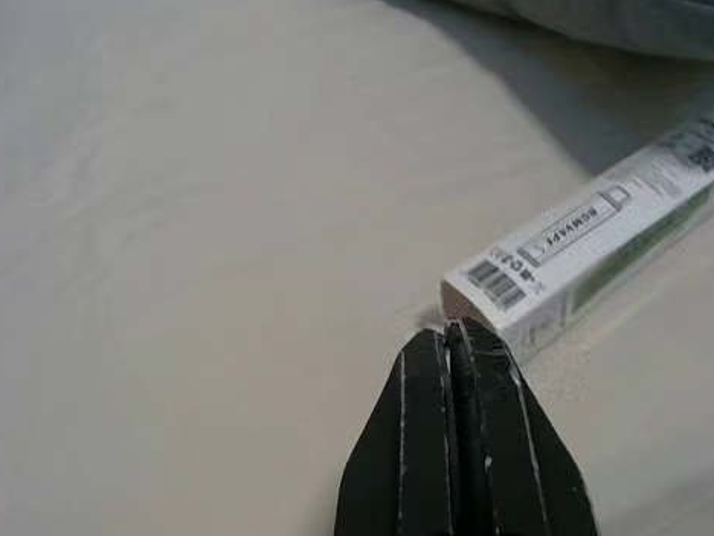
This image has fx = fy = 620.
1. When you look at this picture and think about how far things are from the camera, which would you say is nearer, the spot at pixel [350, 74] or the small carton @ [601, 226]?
the small carton @ [601, 226]
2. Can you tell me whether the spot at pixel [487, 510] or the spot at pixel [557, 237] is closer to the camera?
the spot at pixel [487, 510]
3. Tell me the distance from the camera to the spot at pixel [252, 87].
approximately 37.9 centimetres
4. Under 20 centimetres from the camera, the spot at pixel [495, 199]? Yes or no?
no
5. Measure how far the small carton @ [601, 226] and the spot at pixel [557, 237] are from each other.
approximately 1.7 centimetres
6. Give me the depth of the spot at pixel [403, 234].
approximately 28.2 centimetres
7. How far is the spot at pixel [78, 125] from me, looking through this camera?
approximately 40.1 centimetres
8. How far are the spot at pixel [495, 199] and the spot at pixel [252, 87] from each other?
approximately 17.4 centimetres
